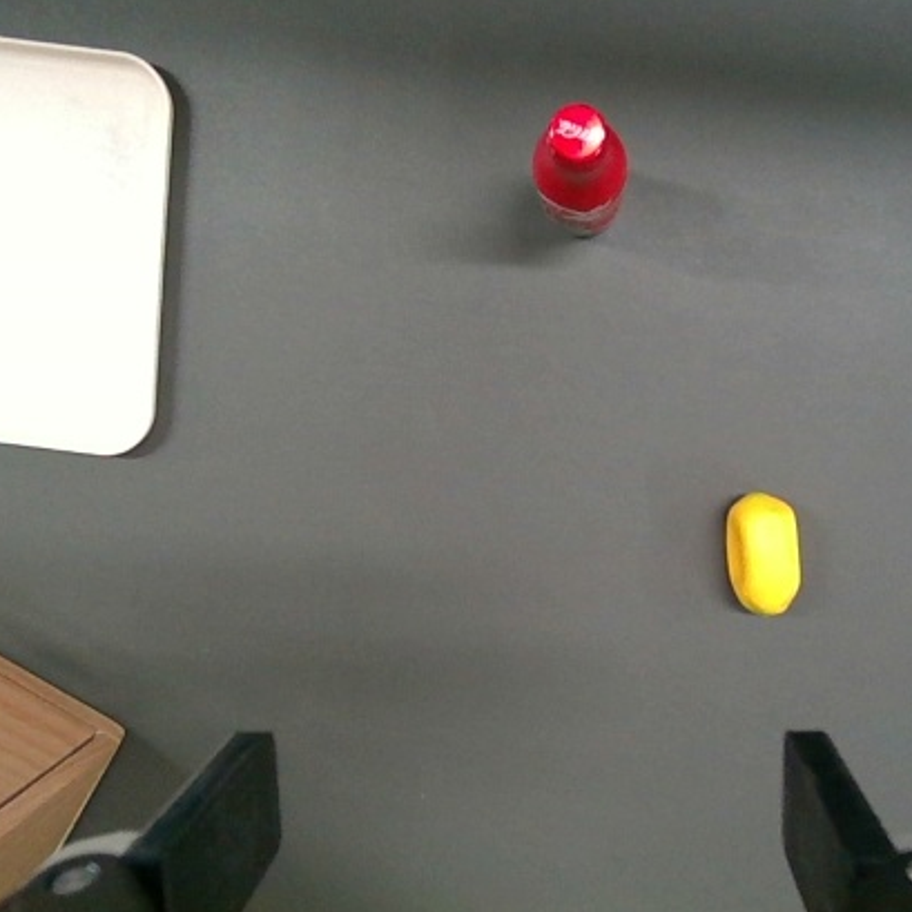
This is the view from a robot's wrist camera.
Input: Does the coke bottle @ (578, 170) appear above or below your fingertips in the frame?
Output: above
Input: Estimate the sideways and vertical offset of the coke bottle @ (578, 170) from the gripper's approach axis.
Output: right 0.010m; up 0.153m
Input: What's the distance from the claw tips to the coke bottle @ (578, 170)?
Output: 0.312m
